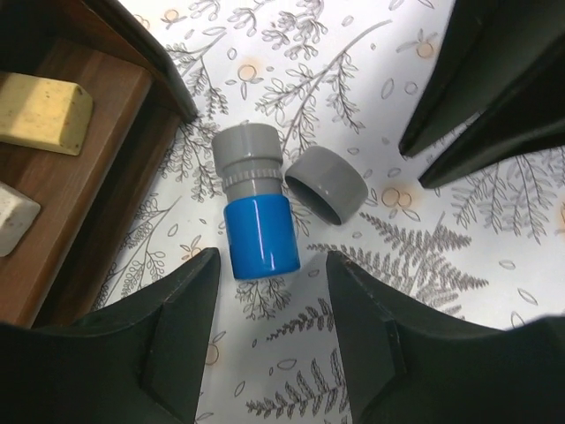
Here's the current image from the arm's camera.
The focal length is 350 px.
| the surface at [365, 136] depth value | 0.164 metres |
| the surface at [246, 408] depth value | 0.144 metres |
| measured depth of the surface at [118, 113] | 0.124 metres |
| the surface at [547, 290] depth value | 0.146 metres |
